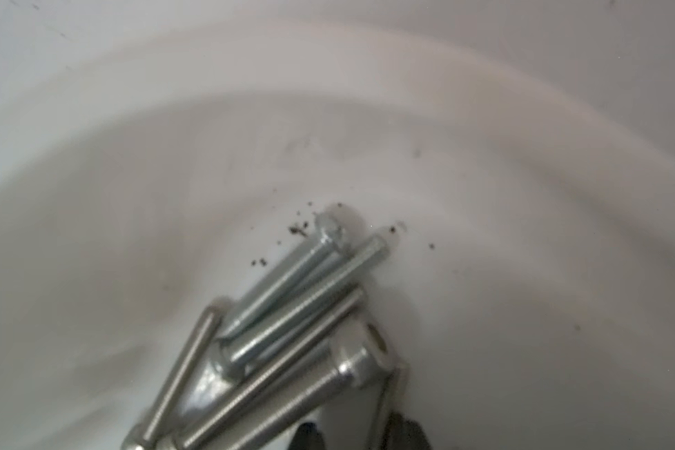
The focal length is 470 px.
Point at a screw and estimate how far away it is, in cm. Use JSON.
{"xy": [355, 360], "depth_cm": 9.4}
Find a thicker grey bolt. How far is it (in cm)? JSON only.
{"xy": [328, 239], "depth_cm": 9.8}
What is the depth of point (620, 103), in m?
0.09
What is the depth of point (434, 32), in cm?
10.0
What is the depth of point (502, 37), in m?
0.10
